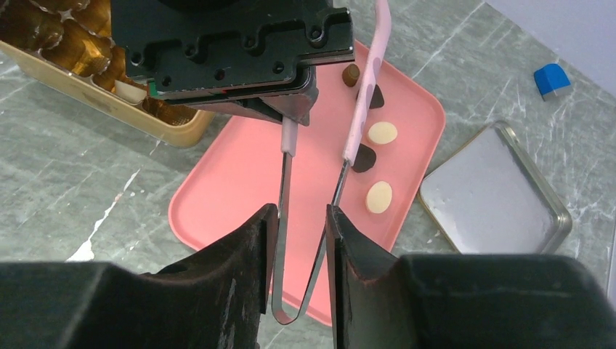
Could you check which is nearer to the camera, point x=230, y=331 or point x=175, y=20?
Point x=230, y=331.
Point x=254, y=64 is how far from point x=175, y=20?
2.9 cm.
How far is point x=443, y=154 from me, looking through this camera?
41.1 cm.
